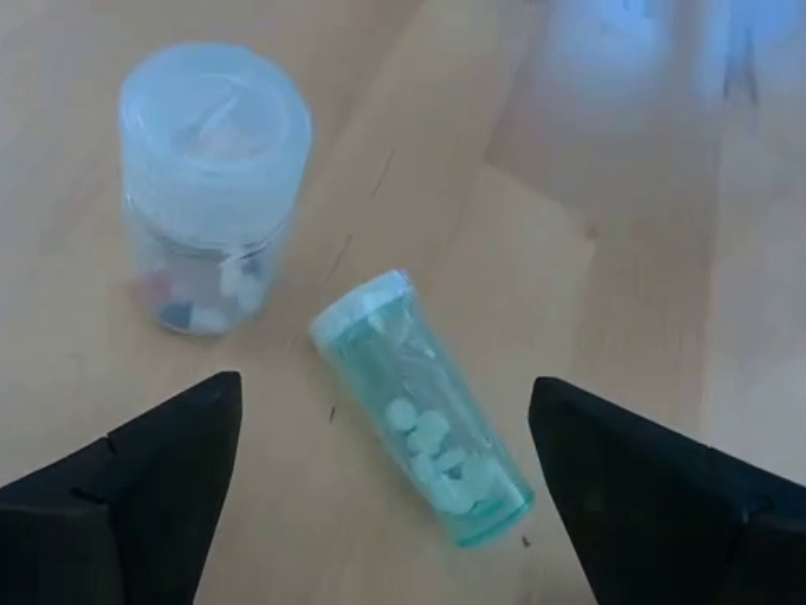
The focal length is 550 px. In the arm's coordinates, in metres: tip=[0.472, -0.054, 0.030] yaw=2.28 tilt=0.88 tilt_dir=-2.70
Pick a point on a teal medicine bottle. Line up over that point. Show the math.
Teal medicine bottle: pixel (422, 427)
Where the gripper would land: (342, 441)
Gap right in the image ~ 0.016 m
Gap up in the image ~ 0.001 m
Image right, in the arm's axes = (cos(yaw), sin(yaw)) = (cos(2.28), sin(2.28)) = (-0.651, 0.759)
Image up, in the arm's axes = (-sin(yaw), cos(yaw)) = (-0.759, -0.651)
Move = gap right * image right + gap up * image up = 0.016 * (-0.651, 0.759) + 0.001 * (-0.759, -0.651) = (-0.011, 0.011) m
Target = tip + move = (0.472, -0.054) + (-0.011, 0.011) = (0.461, -0.043) m
Length of the move = sqrt((-0.011)**2 + 0.011**2) = 0.016 m
Lined up to begin with (within 0.02 m)? 0.016 < 0.02, so yes
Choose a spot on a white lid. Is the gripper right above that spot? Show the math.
White lid: pixel (209, 185)
Where the gripper would land: (342, 441)
Gap right in the image ~ -0.041 m
Gap up in the image ~ 0.023 m
Image right, in the arm's axes = (cos(yaw), sin(yaw)) = (cos(2.28), sin(2.28)) = (-0.651, 0.759)
Image up, in the arm's axes = (-sin(yaw), cos(yaw)) = (-0.759, -0.651)
Move = gap right * image right + gap up * image up = -0.041 * (-0.651, 0.759) + 0.023 * (-0.759, -0.651) = (0.009, -0.046) m
Target = tip + move = (0.472, -0.054) + (0.009, -0.046) = (0.481, -0.100) m
Length of the move = sqrt(0.009**2 + (-0.046)**2) = 0.047 m
Lined up (within 0.02 m)? 0.047 >= 0.02, so no
